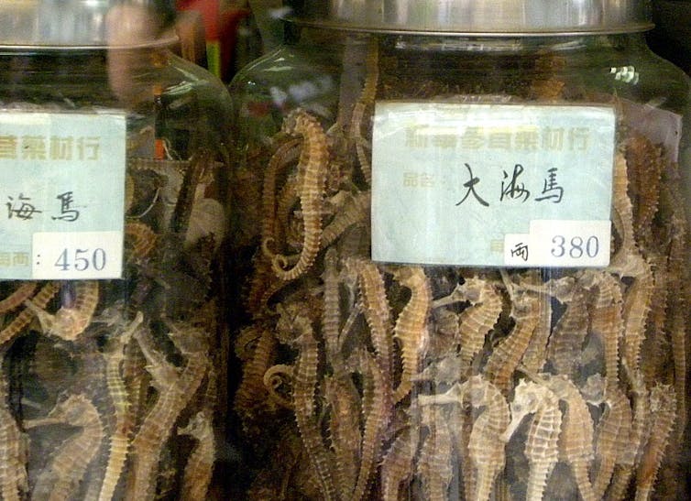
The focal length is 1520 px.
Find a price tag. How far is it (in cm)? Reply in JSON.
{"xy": [492, 183], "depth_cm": 65.9}
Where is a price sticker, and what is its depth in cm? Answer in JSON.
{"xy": [560, 245], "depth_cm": 66.4}
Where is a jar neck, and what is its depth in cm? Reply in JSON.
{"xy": [471, 40], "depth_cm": 66.9}
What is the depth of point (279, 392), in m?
0.716
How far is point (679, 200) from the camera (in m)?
0.727
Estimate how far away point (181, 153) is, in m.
0.726
